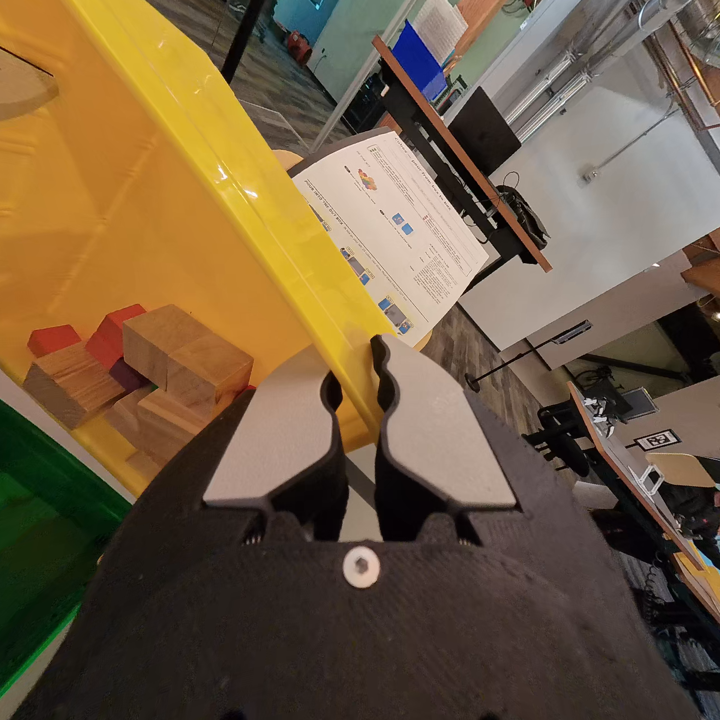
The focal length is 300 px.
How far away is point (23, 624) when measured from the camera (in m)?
0.263

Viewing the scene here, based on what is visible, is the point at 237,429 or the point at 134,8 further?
the point at 134,8

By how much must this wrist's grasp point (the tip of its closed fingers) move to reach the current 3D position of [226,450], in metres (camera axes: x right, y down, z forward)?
(-0.033, 0.032, -0.070)

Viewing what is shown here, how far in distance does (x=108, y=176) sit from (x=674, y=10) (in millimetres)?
3339

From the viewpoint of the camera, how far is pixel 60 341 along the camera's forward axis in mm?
227

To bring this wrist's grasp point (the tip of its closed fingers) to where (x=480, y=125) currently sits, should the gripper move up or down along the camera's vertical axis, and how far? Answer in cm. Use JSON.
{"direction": "up", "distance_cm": 107.6}

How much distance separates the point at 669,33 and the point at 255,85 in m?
4.059

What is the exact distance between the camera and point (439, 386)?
0.095m

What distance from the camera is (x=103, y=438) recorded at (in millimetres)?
237

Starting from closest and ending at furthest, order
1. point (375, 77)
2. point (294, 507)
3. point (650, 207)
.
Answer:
1. point (294, 507)
2. point (650, 207)
3. point (375, 77)

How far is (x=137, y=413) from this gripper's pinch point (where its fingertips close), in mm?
176

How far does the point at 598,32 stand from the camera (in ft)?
8.244

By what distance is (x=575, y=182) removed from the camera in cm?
352.9

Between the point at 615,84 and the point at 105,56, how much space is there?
4.855 metres

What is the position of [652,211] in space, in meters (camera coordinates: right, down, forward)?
(3.354, -1.702, 3.466)

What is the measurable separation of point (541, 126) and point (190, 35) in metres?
3.760

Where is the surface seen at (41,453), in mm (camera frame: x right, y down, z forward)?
(-285, 84, 271)

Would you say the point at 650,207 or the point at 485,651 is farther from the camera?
the point at 650,207

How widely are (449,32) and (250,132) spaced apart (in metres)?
1.551

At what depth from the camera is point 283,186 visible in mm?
141

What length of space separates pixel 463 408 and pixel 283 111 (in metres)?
4.948

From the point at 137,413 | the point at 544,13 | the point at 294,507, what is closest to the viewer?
the point at 294,507

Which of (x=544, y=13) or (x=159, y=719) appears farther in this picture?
(x=544, y=13)

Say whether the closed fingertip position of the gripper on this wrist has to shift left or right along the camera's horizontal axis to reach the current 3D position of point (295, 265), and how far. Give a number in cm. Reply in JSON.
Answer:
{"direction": "left", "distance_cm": 2.4}

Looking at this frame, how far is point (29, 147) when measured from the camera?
0.149 m

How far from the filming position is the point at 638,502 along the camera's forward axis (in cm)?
198.1

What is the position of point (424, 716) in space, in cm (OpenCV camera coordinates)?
(0.8, 4.3, 3.6)
